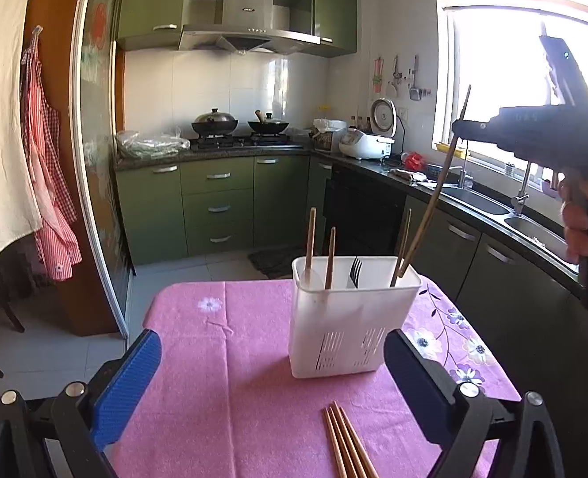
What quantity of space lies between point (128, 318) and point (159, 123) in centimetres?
141.0

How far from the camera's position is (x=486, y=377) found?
0.322 metres

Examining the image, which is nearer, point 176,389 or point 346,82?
point 176,389

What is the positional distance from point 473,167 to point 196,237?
1784mm

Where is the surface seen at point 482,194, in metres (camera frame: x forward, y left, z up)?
(1.228, -1.048, 0.264)

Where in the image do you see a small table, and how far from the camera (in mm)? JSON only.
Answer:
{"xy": [202, 391], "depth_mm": 296}

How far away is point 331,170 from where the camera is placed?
162.9cm

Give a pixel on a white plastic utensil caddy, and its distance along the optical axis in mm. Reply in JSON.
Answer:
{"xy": [352, 321], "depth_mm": 284}

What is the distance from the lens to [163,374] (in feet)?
1.010

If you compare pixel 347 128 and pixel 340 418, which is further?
pixel 347 128

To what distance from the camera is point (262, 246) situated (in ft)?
6.600

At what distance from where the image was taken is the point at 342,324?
283 millimetres

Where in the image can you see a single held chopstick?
[435,198]

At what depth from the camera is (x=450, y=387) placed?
69 millimetres

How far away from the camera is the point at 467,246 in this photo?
85.6 cm

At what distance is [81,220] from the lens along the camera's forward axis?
849 millimetres

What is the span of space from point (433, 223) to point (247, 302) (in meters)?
0.858

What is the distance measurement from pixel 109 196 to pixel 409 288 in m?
1.529

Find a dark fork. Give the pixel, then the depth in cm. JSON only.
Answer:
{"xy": [355, 271], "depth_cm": 31.7}

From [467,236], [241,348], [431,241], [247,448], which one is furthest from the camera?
[431,241]

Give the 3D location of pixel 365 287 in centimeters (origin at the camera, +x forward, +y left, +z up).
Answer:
(32.7, -8.9, -5.8)
